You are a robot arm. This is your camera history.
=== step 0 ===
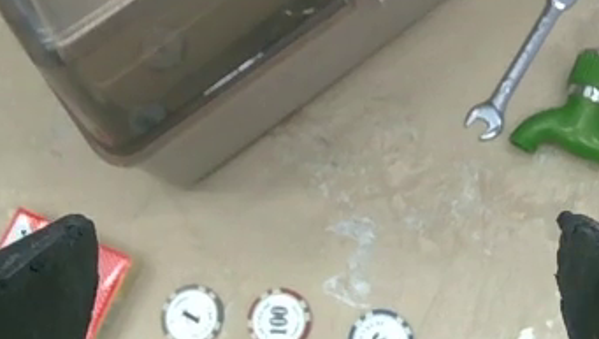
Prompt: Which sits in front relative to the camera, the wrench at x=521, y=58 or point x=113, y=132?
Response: Point x=113, y=132

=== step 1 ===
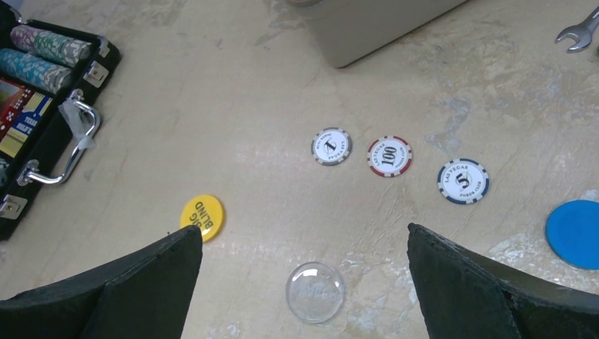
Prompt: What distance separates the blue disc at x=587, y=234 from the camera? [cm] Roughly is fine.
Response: About 24cm

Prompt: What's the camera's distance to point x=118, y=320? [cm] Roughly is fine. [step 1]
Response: About 8cm

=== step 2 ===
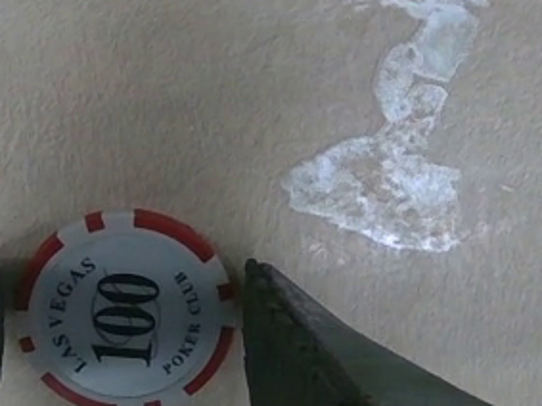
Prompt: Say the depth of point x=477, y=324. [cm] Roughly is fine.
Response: About 16cm

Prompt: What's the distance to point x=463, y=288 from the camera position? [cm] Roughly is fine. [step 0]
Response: About 48cm

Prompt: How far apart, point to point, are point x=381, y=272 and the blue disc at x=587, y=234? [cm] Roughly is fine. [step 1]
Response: About 15cm

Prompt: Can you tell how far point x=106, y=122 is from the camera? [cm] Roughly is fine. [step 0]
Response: About 40cm

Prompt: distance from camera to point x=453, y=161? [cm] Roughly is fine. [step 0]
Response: About 51cm

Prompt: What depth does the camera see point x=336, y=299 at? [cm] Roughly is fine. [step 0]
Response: About 49cm

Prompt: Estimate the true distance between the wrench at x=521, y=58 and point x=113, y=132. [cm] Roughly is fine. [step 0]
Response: About 28cm

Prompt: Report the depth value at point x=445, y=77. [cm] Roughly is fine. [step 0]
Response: About 53cm

